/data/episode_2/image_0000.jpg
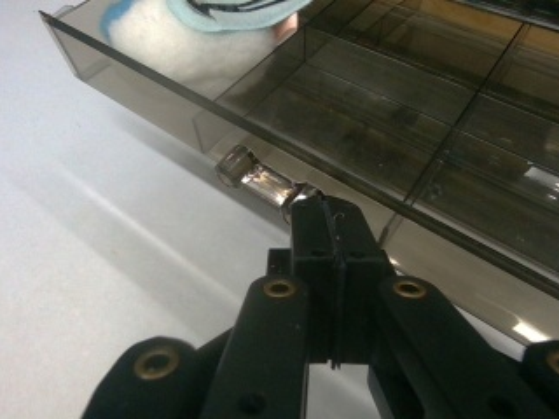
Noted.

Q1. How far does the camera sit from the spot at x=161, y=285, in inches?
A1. 7.1 inches.

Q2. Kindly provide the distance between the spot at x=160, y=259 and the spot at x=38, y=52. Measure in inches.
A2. 8.6 inches.

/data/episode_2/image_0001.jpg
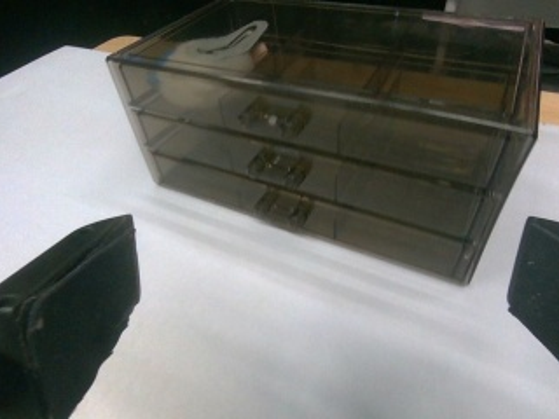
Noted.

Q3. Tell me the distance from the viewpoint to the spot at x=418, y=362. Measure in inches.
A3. 7.4 inches.

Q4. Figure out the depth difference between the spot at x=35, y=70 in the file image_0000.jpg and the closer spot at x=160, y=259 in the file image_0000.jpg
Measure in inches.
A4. 3.6 inches.

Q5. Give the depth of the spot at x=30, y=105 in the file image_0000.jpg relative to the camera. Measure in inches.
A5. 10.1 inches.

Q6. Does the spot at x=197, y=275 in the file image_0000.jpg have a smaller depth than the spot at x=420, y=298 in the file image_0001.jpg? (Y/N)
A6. Y.

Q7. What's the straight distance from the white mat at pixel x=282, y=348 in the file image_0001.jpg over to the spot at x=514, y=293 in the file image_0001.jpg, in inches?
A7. 5.4 inches.

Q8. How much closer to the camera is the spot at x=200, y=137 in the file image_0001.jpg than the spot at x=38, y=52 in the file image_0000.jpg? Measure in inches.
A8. 2.0 inches.

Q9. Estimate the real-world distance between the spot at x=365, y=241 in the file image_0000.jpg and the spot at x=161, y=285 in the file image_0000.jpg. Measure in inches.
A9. 4.9 inches.

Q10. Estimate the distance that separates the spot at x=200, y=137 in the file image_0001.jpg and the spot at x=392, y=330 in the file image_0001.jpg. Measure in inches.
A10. 6.4 inches.

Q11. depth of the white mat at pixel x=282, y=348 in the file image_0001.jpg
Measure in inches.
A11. 7.9 inches.

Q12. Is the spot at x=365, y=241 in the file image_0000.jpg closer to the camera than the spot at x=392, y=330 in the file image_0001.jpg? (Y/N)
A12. Y.

